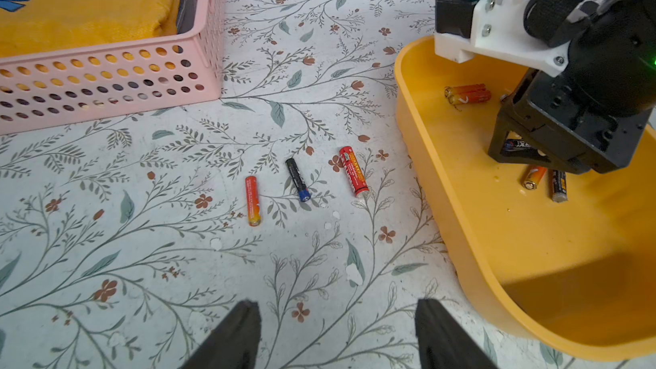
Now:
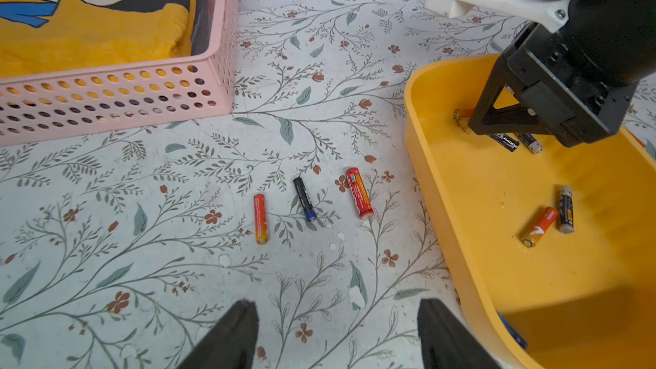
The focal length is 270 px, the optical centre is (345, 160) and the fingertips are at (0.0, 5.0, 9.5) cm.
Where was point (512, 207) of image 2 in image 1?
[506, 180]
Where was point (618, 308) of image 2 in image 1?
[616, 274]
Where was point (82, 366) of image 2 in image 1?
[68, 357]
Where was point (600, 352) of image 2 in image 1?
[600, 316]
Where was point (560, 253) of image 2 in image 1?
[555, 222]
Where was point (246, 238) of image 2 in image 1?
[238, 220]
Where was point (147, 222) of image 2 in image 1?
[135, 209]
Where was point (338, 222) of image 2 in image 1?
[333, 201]
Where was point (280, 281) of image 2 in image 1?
[274, 262]
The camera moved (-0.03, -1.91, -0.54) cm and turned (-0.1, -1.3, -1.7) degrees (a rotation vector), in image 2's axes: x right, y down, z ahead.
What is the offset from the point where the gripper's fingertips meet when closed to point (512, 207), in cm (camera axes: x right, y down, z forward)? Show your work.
Same point in image 1: (506, 180)
Lens distortion: small, but non-square pixels can throw off triangulation
Depth by eye ≈ 24.9 cm
Right of the camera ≈ 15.6 cm
Down from the camera ≈ 4.0 cm
From the fingertips = (right, down, depth) - fingertips = (15.6, 4.0, 24.9) - (0.0, 5.0, 9.5) = (15.6, -1.0, 15.4) cm
Between the fingers? no
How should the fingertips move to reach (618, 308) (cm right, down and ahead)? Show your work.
Same point in image 1: (616, 274)
Lens distortion: small, but non-square pixels can throw off triangulation
Depth by eye ≈ 20.7 cm
Right of the camera ≈ 21.1 cm
Down from the camera ≈ 10.7 cm
From the fingertips = (right, down, depth) - fingertips = (21.1, 10.7, 20.7) - (0.0, 5.0, 9.5) = (21.1, 5.7, 11.2) cm
Between the fingers? no
